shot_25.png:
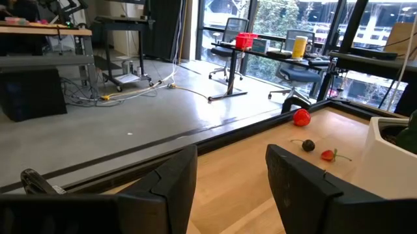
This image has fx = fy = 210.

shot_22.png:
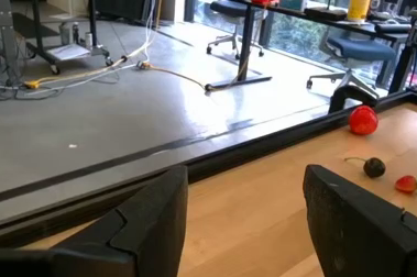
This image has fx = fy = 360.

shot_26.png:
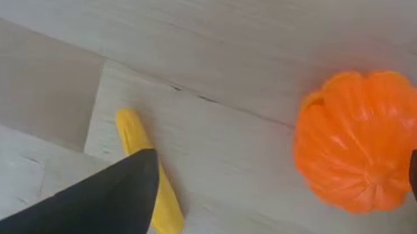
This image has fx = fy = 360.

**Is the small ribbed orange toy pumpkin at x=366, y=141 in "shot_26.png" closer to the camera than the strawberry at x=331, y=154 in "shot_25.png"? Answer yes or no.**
Yes

